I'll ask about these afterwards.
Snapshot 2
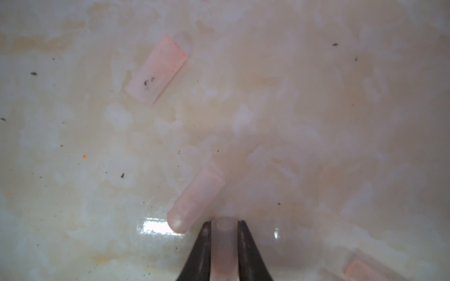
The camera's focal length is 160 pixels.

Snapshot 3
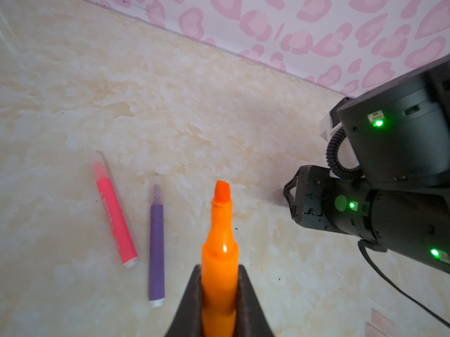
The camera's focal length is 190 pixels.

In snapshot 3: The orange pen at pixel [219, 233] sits 7.0 centimeters from the camera.
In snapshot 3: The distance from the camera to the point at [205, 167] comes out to 28.4 centimeters.
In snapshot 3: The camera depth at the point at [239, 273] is 7.7 centimeters.
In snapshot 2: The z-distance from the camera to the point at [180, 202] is 9.8 centimeters.
